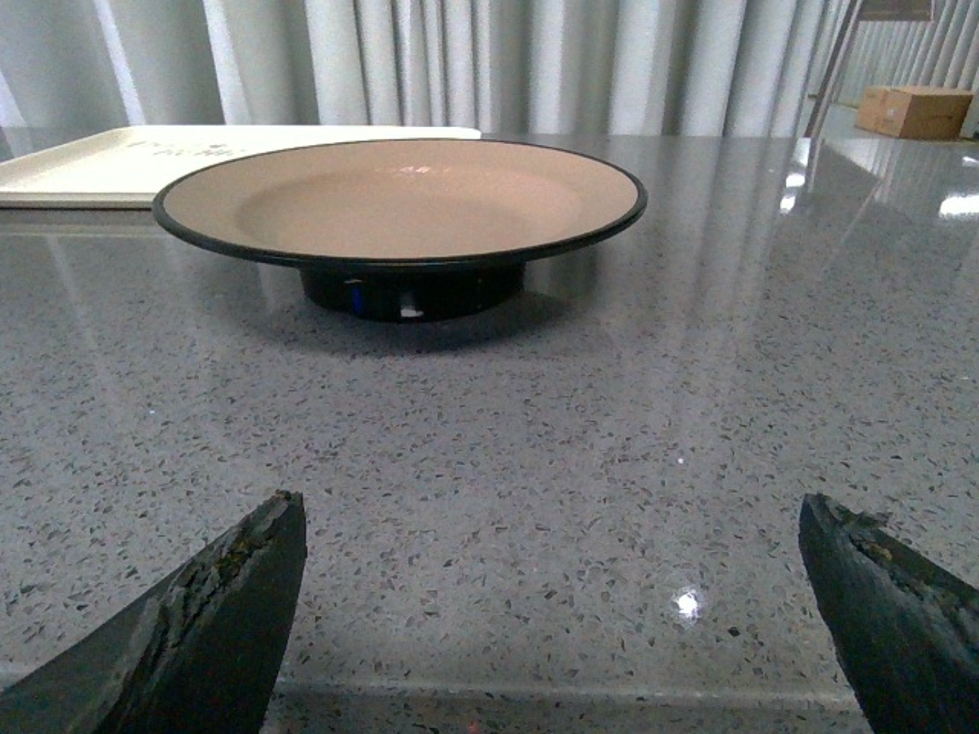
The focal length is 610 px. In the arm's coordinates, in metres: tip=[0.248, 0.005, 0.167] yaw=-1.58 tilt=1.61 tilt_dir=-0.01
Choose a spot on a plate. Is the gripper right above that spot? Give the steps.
Plate: pixel (378, 217)
Where the gripper would land: (535, 704)
Gap right in the picture ≈ -0.072 m
Gap up in the picture ≈ 0.264 m
Picture right, in the arm's axes = (cos(yaw), sin(yaw)) = (cos(-1.58), sin(-1.58)) = (-0.009, -1.000)
Picture up, in the arm's axes = (-sin(yaw), cos(yaw)) = (1.000, -0.009)
Move = gap right · picture right + gap up · picture up = -0.072 · (-0.009, -1.000) + 0.264 · (1.000, -0.009) = (0.265, 0.070) m
Goal = tip + move = (0.248, 0.005) + (0.265, 0.070) = (0.513, 0.075) m
Distance to move = √(0.265² + 0.070²) = 0.274 m
Lined up (within 0.02 m)? 0.274 ≥ 0.02, so no
